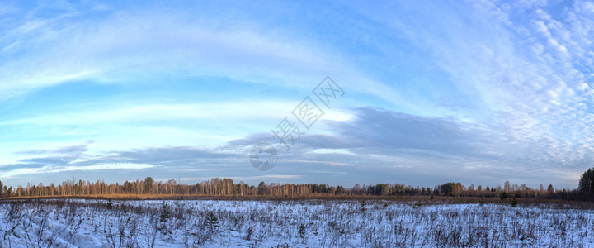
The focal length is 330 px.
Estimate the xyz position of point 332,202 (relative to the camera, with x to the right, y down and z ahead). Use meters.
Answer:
(3.78, 8.40, 35.44)

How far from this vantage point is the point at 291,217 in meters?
17.2

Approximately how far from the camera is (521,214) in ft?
62.8

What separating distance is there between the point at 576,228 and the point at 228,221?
46.4ft

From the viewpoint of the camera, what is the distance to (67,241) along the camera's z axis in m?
7.70

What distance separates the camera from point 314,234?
1184cm

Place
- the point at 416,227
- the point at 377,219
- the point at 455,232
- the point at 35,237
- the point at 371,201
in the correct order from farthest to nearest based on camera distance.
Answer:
the point at 371,201, the point at 377,219, the point at 416,227, the point at 455,232, the point at 35,237

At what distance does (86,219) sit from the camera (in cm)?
1132

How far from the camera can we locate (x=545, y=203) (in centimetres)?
3731

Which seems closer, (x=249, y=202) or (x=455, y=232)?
(x=455, y=232)

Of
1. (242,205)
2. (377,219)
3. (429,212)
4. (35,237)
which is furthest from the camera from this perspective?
(242,205)

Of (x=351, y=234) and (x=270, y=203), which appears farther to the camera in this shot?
(x=270, y=203)

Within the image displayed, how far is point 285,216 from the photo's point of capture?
17359 mm

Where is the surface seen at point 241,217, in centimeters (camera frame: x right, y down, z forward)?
(-258, 433, 1522)

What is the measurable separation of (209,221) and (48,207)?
818cm

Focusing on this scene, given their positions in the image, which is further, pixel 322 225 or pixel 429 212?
pixel 429 212

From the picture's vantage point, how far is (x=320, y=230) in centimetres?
1288

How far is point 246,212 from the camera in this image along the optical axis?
18359 millimetres

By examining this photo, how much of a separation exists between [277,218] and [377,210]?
9.04 meters

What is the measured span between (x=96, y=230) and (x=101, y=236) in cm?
82

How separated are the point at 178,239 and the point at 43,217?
4105 mm

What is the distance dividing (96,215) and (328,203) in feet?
71.3

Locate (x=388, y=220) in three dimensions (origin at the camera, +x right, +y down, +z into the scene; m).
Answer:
(4.48, 4.72, 16.16)
